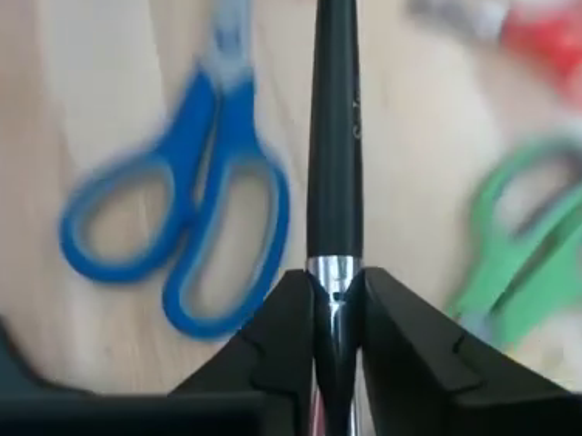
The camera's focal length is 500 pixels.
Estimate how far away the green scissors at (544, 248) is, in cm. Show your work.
Physical size ≈ 6.7 cm
Opposite edges: (511, 153), (564, 306)
Size in pixels = √((564 − 511)² + (306 − 153)²) = 162 px
Distance = focal length × physical size ÷ size in pixels = 500 × 6.7 ÷ 162 = 20.7 cm
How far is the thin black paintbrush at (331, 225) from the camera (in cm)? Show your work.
Physical size ≈ 1.1 cm
Opposite edges: (307, 225), (361, 225)
Size in pixels = 361 − 307 = 54 px
Distance = focal length × physical size ÷ size in pixels = 500 × 1.1 ÷ 54 = 10.2 cm
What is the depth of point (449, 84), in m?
0.23
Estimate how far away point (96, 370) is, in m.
0.16
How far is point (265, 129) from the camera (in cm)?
20.4
